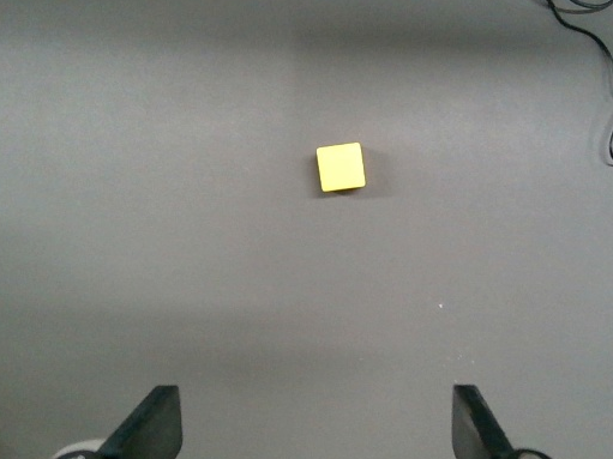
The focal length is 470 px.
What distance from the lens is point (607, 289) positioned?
1.811 ft

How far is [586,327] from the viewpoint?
0.560 m

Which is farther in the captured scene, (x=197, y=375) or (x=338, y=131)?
(x=197, y=375)

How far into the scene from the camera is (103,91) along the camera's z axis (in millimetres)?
604

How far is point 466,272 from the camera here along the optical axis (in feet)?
1.874

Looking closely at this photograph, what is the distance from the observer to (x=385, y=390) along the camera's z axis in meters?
0.599

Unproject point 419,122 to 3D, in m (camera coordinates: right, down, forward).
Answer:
(0.138, -0.130, 0.560)

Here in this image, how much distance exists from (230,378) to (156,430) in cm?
51.1

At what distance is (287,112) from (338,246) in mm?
179

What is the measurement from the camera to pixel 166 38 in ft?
1.927

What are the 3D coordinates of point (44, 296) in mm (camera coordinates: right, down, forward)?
(-350, 90, 641)

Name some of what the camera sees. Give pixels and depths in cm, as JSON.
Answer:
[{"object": "block", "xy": [342, 168], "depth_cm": 53.3}]

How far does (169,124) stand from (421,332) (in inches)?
16.34

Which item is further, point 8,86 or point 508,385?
point 8,86

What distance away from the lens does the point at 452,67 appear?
1.803 feet

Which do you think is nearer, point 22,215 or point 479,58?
point 479,58

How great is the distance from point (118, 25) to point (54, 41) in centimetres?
8.5

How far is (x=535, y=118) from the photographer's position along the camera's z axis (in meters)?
0.543
